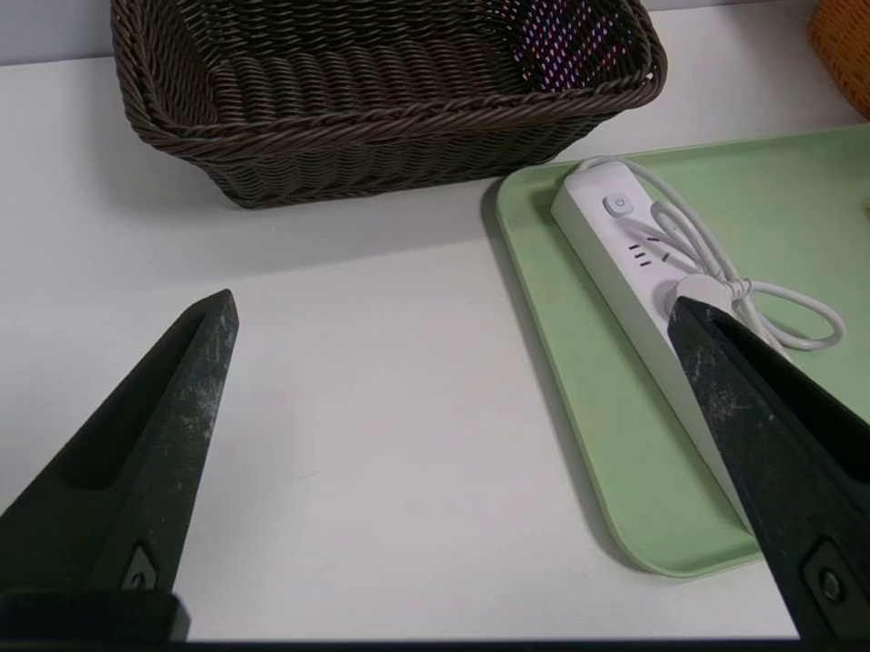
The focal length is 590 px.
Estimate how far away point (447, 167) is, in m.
0.38
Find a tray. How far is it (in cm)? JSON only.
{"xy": [779, 191], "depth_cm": 42.2}
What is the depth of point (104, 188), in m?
0.38
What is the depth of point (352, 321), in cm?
35.3
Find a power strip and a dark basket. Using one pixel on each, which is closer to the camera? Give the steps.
Power strip: pixel (638, 268), depth ≈ 34.5 cm
Dark basket: pixel (320, 98), depth ≈ 41.8 cm
Depths: 34.5 < 41.8
Closer to the camera: power strip
